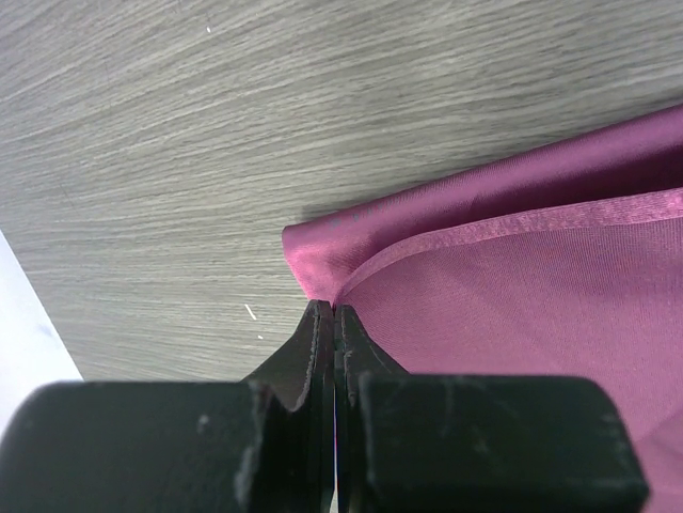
Q: What's farther from the viewpoint: the point at [10, 329] or the point at [626, 475]? Answer in JSON.
A: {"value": "point at [10, 329]"}
Q: At what distance from the camera does the point at [178, 247] appear? Report lengths in mm. Answer in JSON.
A: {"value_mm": 250}
Q: What's the extra depth of the point at [189, 377] beyond the point at [193, 159]? Report lengths in mm. Answer in JSON.
A: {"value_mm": 94}
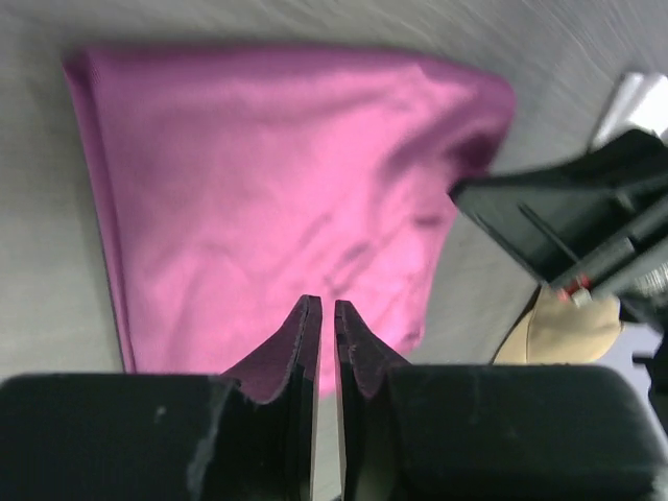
Q: What's farther from the viewpoint: the point at [126, 175] or the point at [613, 138]? Answer in JSON.
A: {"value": "point at [613, 138]"}
Q: At what distance from the camera does the point at [488, 224] appear? Report lengths in mm. Answer in JSON.
A: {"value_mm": 234}
Q: What's the extra depth of the point at [377, 281] beyond the point at [89, 124]? Report lengths in mm. Answer in JSON.
A: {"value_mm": 171}
